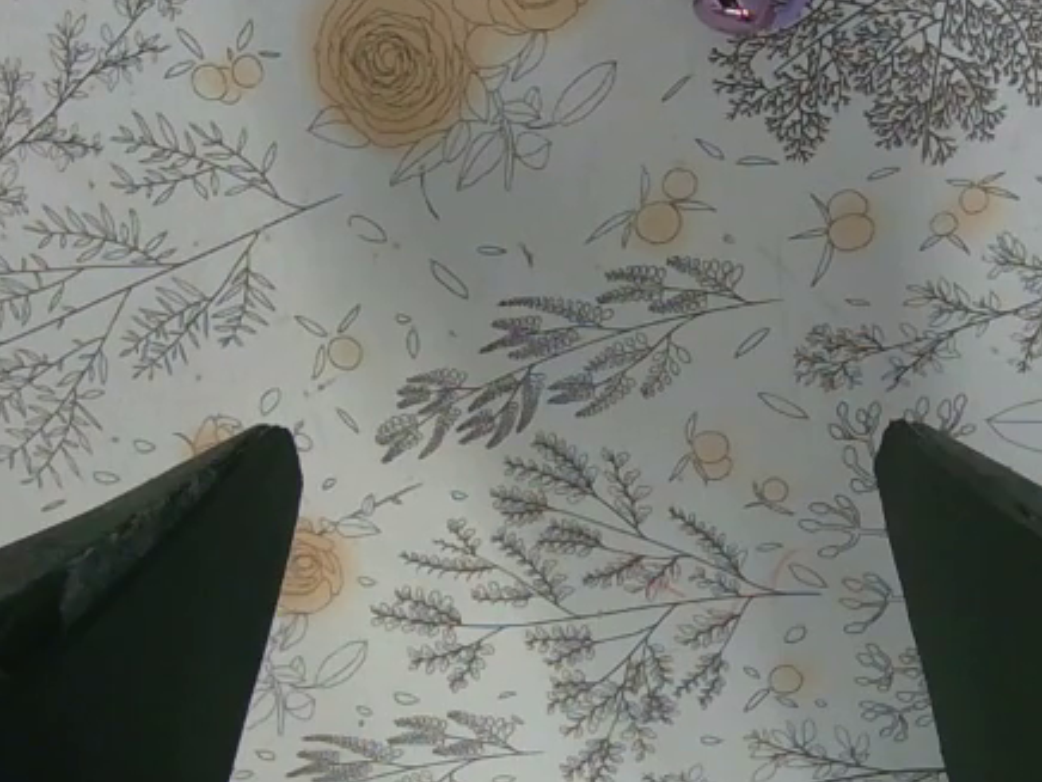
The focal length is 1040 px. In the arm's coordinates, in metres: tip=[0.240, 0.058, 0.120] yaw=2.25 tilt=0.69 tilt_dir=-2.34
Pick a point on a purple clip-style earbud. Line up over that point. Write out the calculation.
Purple clip-style earbud: at (734, 1)
Going straight down, the gripper lands at: (638, 308)
Gap right in the image ≈ 0.023 m
Gap up in the image ≈ 0.074 m
Image right, in the arm's axes = (cos(yaw), sin(yaw)) = (cos(2.25), sin(2.25)) = (-0.628, 0.778)
Image up, in the arm's axes = (-sin(yaw), cos(yaw)) = (-0.778, -0.628)
Move = gap right × image right + gap up × image up = 0.023 × (-0.628, 0.778) + 0.074 × (-0.778, -0.628) = (-0.072, -0.029) m
New position = tip + move = (0.240, 0.058) + (-0.072, -0.029) = (0.168, 0.029) m
Length of the move = √((-0.072)² + (-0.029)²) = 0.078 m
Lined up already (within 0.02 m)? 0.078 ≥ 0.02, so no
